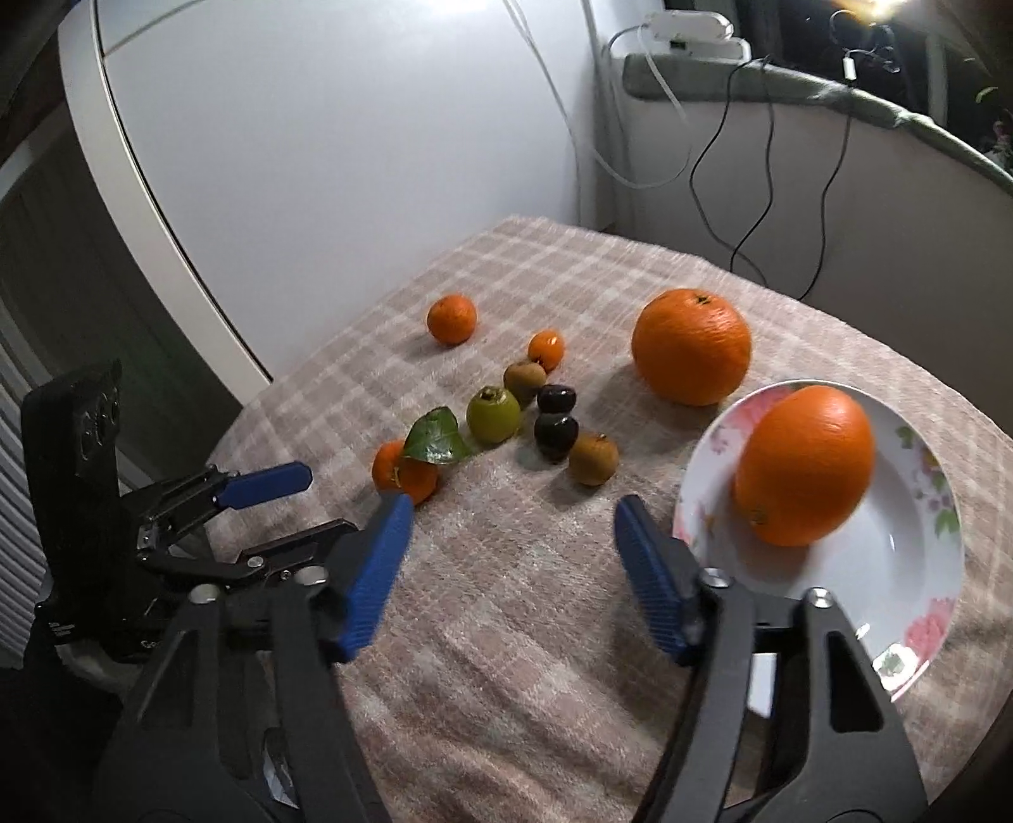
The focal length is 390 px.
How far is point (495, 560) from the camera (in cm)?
18.4
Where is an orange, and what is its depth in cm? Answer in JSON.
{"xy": [691, 347], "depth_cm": 18.7}
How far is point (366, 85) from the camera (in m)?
0.274
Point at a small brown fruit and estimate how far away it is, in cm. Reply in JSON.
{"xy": [592, 455], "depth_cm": 19.3}
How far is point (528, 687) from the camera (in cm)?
13.7
